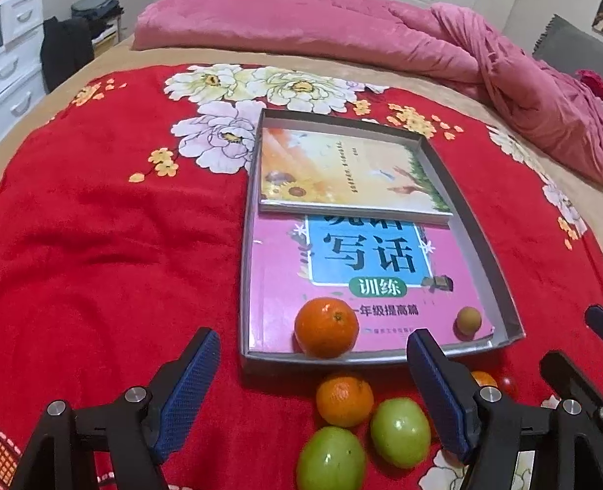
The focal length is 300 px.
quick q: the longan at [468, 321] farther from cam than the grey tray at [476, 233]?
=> No
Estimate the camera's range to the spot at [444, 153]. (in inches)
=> About 15.8 inches
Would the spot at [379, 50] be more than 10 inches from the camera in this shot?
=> Yes
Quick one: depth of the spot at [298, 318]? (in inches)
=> About 7.5 inches
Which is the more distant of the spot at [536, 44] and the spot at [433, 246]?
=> The spot at [536, 44]
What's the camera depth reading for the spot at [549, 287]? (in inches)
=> About 10.8 inches
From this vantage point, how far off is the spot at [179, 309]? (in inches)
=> About 8.2 inches
